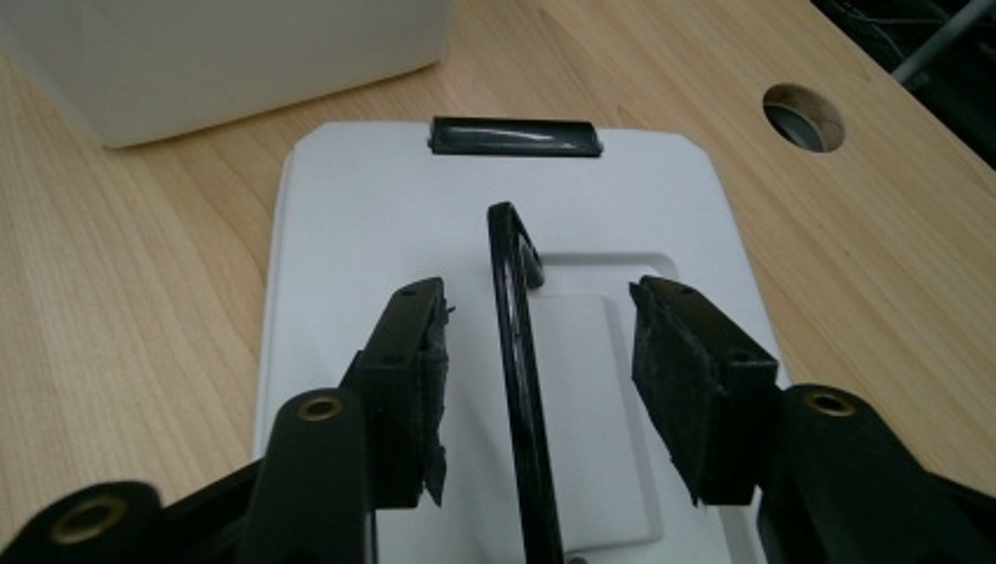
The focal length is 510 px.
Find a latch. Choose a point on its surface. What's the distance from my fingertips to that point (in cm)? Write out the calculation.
Where the fingertips would meet: pixel (537, 311), depth: about 11.2 cm
Latch: pixel (513, 135), depth: about 20.2 cm
Forward = object depth - fingertip depth = 20.2 - 11.2 = 9.0 cm
Right of the fingertips: about -0.2 cm
Down from the fingertips: about -6.4 cm
Total distance = sqrt(forward^2 + right^2 + down^2) = sqrt(9.0^2 + (-0.2)^2 + (-6.4)^2) = 11.0 cm
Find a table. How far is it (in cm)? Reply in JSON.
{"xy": [116, 353], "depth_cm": 17.1}
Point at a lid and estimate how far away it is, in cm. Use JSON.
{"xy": [353, 212], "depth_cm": 17.9}
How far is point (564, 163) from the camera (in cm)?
20.3
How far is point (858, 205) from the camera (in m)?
0.261
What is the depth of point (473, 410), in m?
0.156
